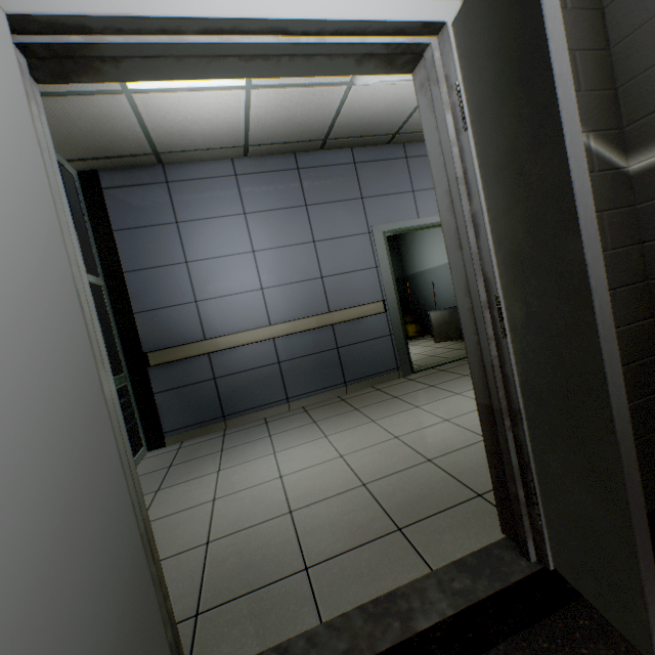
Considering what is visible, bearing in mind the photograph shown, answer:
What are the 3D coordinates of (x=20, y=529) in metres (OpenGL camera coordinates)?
(-0.55, -0.36, -0.59)

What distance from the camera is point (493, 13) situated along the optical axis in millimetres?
973

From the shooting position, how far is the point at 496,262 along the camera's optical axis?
121cm

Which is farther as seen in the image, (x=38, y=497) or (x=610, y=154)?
(x=610, y=154)

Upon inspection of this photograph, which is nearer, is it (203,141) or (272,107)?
(272,107)

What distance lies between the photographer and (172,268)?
13.0 feet

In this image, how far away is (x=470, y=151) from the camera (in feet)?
3.93

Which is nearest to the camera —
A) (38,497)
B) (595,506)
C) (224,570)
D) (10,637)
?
(10,637)

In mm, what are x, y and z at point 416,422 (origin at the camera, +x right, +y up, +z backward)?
(814, -870, -3010)

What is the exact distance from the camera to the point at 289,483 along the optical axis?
7.87ft

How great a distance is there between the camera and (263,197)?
13.9ft

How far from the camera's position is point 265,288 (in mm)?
4230

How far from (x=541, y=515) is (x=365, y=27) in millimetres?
1895

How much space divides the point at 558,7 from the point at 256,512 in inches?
103

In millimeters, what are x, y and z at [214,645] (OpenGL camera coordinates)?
(-442, -1241, -1279)

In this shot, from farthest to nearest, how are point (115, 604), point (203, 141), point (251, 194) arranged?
point (251, 194) > point (203, 141) > point (115, 604)

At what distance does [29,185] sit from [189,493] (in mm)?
2468

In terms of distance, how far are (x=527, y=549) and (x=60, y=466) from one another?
64.6 inches

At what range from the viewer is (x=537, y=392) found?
115 centimetres

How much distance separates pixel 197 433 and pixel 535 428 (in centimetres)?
377

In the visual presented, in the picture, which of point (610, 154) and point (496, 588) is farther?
point (610, 154)

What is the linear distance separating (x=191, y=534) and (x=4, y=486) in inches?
70.4

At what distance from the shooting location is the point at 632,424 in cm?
143
